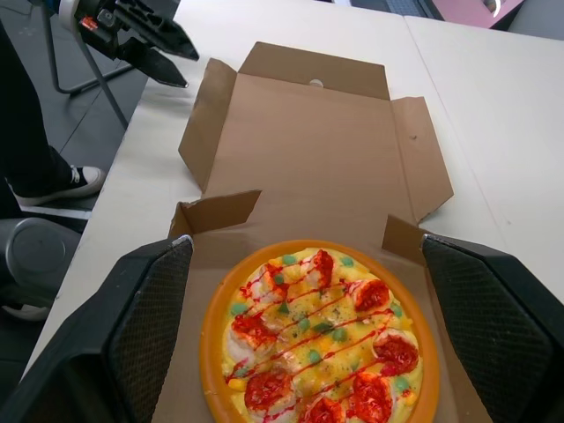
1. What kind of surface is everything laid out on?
A white tabletop
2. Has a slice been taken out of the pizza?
No, the visible part of the pizza has no slice missing.
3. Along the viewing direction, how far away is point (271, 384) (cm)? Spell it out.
Twenty-two centimetres.
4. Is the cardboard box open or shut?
The cardboard box is open, with its lid folded back.
